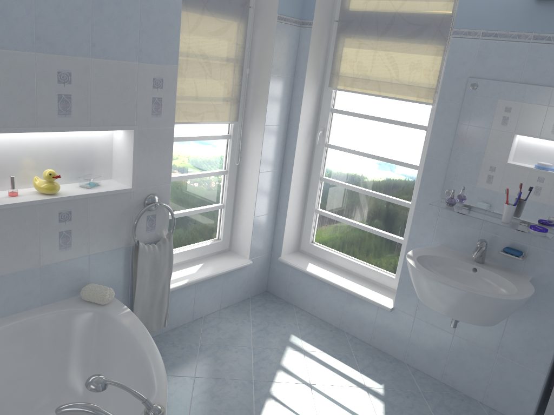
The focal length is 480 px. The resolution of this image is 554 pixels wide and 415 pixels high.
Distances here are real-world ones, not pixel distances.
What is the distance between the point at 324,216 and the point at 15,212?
2121 millimetres

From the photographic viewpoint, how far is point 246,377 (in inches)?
109

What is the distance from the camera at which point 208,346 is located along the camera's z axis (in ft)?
9.92

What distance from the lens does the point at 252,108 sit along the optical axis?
3321mm

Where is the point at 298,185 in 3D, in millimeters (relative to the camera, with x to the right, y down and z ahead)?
(165, -165, 3603)

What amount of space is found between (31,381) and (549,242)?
2.65 meters

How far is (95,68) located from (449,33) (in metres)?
1.98

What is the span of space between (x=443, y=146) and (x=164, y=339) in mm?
2063

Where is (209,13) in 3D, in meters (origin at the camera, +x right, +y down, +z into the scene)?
(-0.41, -1.17, 2.88)

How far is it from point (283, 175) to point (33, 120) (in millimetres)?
1830

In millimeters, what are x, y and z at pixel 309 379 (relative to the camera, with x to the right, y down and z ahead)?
(190, 1015, 2834)

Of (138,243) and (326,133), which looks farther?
(326,133)

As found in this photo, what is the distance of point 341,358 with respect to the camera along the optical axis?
3073 mm

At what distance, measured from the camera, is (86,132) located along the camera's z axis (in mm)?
2526

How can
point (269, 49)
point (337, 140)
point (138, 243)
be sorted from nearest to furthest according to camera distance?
point (138, 243)
point (269, 49)
point (337, 140)

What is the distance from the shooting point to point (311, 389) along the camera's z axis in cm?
275

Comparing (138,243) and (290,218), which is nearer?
(138,243)

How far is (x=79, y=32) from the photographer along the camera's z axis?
7.10ft

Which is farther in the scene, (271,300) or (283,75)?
(271,300)

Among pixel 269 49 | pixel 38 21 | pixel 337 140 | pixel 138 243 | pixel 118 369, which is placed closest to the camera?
pixel 38 21

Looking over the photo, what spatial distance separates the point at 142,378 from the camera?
2.11m

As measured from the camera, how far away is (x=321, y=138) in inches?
139

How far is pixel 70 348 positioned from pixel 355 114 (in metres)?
2.27
